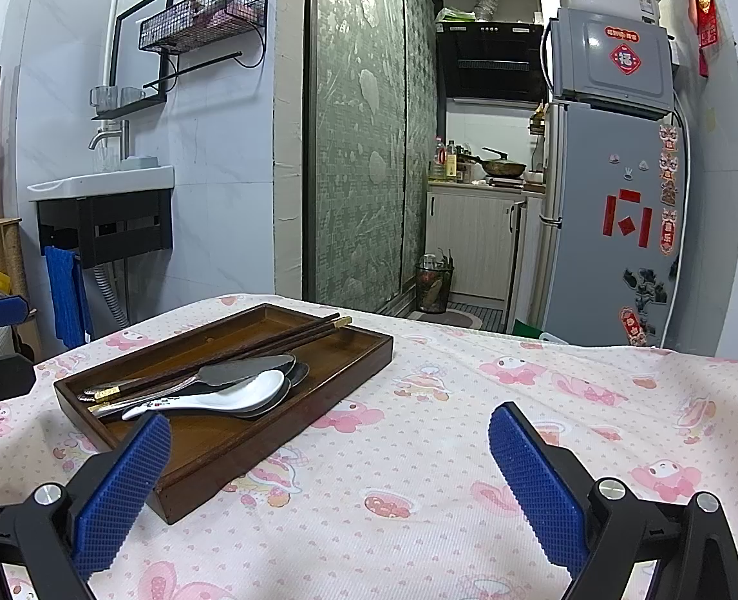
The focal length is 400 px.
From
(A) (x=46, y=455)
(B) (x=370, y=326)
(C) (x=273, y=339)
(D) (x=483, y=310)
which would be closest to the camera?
(A) (x=46, y=455)

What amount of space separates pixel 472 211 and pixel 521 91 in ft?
3.237

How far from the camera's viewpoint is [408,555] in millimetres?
183

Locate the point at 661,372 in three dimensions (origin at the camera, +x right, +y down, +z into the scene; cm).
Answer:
(34.3, 8.4, 36.3)

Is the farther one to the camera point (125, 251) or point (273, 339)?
point (125, 251)

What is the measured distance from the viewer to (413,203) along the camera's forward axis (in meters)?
2.159

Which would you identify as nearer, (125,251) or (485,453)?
(485,453)

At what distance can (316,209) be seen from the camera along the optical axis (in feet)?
3.983

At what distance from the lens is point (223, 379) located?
297mm

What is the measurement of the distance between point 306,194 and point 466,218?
1404 millimetres

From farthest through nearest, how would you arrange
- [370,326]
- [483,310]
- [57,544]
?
[483,310] > [370,326] > [57,544]

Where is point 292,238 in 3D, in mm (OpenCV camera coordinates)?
(-208, -168, 1051)

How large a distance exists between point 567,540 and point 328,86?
1335mm

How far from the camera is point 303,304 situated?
567 millimetres

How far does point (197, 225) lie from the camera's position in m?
1.069

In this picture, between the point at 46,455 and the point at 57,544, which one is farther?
the point at 46,455

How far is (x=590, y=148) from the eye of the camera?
2.689 feet

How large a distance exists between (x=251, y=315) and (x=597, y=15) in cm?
108.6

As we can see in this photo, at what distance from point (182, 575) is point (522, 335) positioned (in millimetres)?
996

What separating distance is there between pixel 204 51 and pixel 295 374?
103.2 cm

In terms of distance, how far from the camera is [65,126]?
981mm

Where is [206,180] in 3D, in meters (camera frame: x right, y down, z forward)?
(-0.454, -0.338, 1.014)

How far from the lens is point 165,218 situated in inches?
42.96
